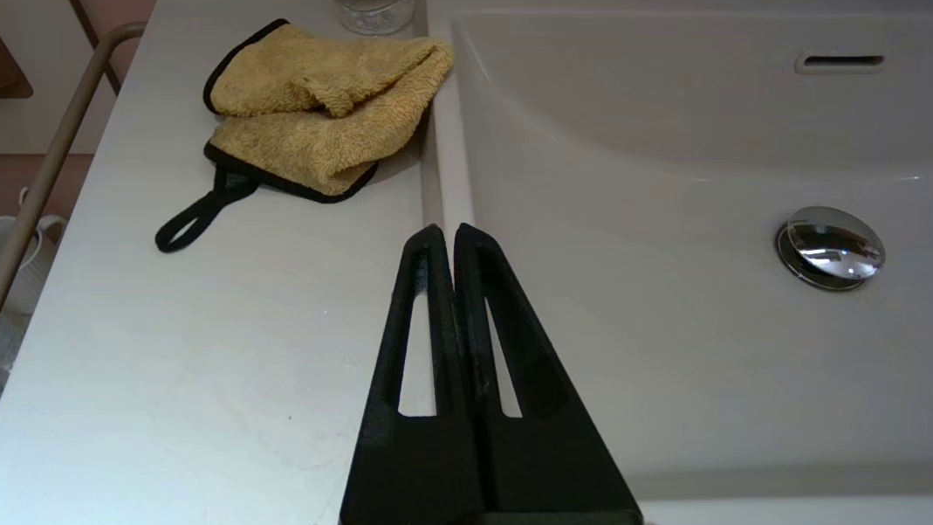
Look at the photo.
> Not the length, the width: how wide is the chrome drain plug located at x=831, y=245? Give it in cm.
6.5 centimetres.
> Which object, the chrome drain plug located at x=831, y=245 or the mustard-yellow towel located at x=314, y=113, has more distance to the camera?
The chrome drain plug.
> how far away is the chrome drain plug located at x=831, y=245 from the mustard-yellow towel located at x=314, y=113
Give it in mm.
373 millimetres.
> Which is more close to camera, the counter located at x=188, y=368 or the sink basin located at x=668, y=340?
The counter.
